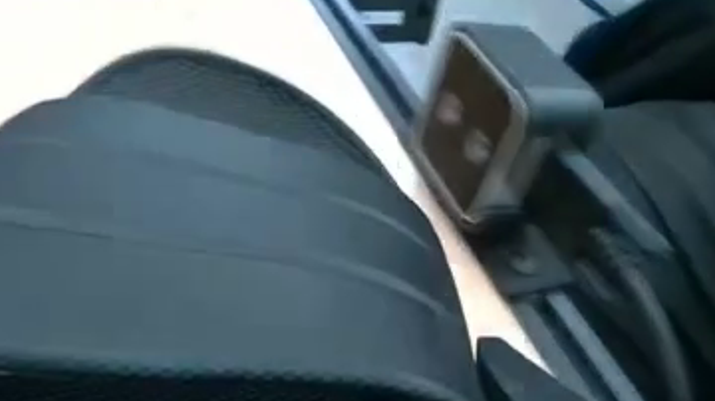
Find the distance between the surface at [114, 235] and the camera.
3.8 inches

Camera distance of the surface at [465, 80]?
7.1 inches

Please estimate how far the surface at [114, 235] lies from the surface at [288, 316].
1.1 inches

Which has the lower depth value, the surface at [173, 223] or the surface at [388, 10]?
The surface at [173, 223]

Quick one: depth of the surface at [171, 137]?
4.6 inches

